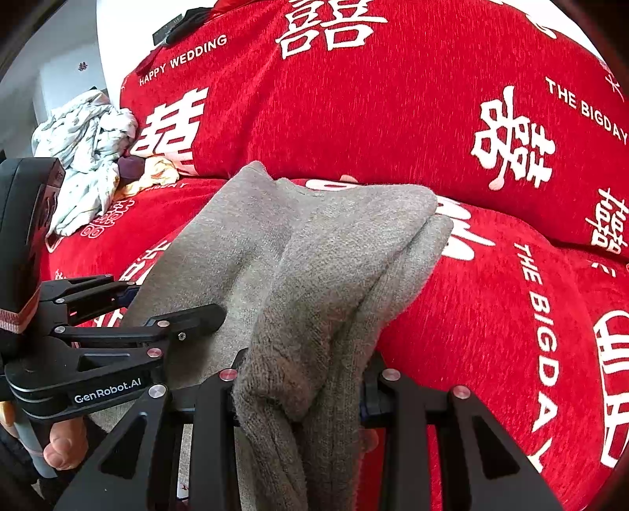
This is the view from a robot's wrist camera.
Compared with point column 137, row 301, is point column 366, row 149 closer to the camera? nope
Tell me the distance from the viewpoint to point column 465, row 202. Use millimeters. Reply in plain English. I'd say 395 millimeters.
camera to point column 102, row 278 distance pls
Use millimeters. Reply in plain English. 140 millimeters, roughly.
What distance separates point column 379, row 281 from the camera? Use millimeters. Reply in plain English. 95 millimeters, roughly.
Find the real distance, not the image one, between point column 379, row 281 and point column 137, row 301. Use millimeters. Reply in plain English. My estimate is 149 millimeters.
